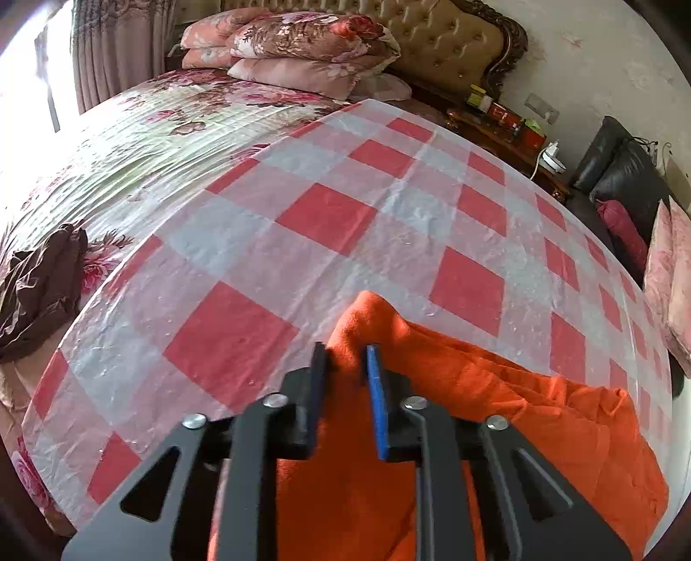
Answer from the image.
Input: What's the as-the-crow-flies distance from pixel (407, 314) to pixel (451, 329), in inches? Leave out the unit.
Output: 1.2
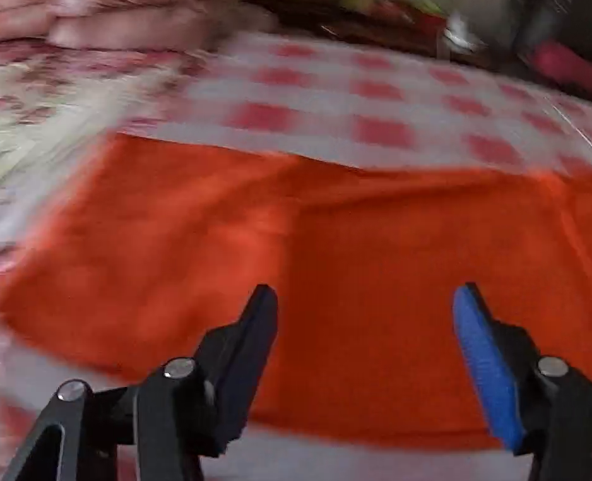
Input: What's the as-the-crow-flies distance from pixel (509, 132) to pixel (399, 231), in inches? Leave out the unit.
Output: 10.3
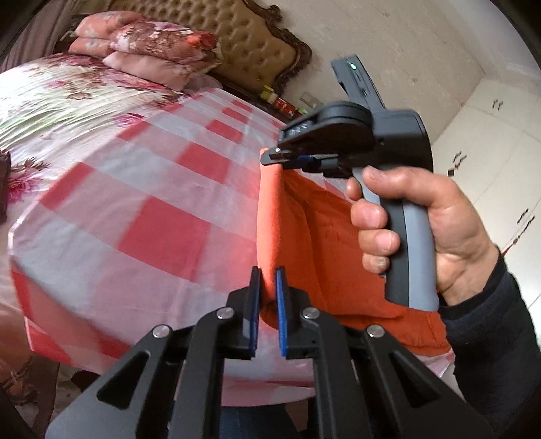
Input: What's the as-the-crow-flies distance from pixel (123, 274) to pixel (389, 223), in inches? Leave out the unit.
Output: 6.8
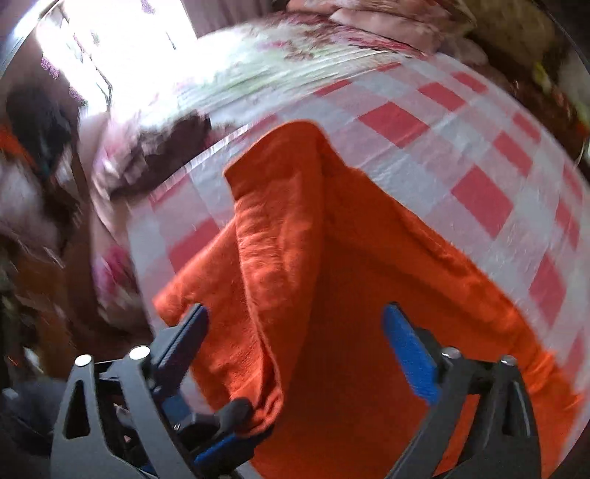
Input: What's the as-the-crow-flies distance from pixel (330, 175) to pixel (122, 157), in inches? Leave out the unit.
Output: 32.8
